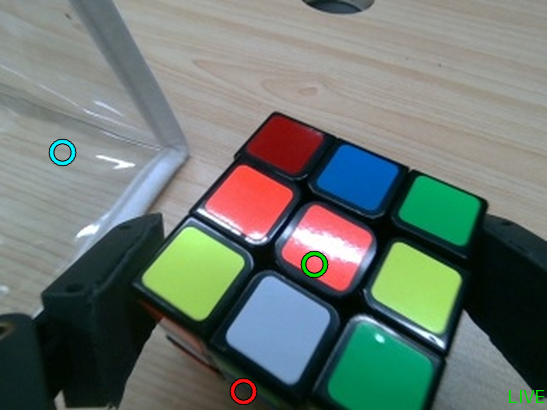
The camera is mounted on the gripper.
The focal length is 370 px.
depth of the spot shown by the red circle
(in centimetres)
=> 11.0 cm
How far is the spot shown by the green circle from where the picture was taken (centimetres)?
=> 6.9 cm
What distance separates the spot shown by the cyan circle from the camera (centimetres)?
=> 15.8 cm
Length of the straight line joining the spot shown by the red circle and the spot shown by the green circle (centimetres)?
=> 6.3 cm
